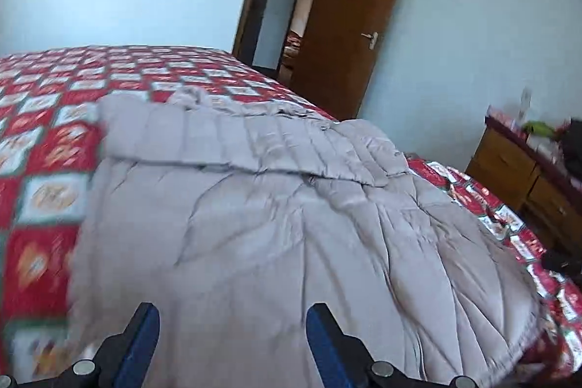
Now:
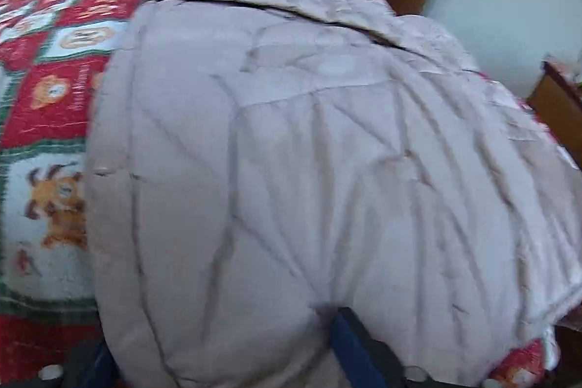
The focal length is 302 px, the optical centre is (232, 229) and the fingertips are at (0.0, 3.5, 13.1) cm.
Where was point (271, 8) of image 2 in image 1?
[209, 165]
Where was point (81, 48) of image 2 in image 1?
[52, 211]
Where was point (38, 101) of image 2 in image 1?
[24, 277]
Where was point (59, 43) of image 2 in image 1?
[32, 200]
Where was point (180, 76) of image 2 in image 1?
[131, 270]
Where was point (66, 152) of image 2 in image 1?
[55, 332]
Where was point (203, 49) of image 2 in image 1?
[147, 236]
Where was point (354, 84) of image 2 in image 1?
[268, 258]
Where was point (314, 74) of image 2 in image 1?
[234, 258]
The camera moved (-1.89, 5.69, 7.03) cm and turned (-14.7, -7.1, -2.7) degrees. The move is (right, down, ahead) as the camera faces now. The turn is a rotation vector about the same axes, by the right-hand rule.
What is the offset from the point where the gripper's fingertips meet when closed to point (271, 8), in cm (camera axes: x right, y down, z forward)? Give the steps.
Match in image 1: (209, 165)
Lens distortion: too large to triangulate
Depth: about 22.5 cm
Right of the camera: about 3.7 cm
Down from the camera: about -20.8 cm
From the fingertips = (right, down, depth) - fingertips = (3.7, -20.8, 22.5) - (0.0, 3.5, 13.1) = (3.7, -24.3, 9.4) cm
Between the fingers? no
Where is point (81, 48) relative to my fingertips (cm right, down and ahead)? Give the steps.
Match in image 1: (52, 211)
Lens distortion: too large to triangulate
Depth: about 17.9 cm
Right of the camera: about -11.5 cm
Down from the camera: about -13.9 cm
From the fingertips = (right, down, depth) - fingertips = (-11.5, -13.9, 17.9) - (0.0, 3.5, 13.1) = (-11.5, -17.4, 4.8) cm
Between the fingers? no
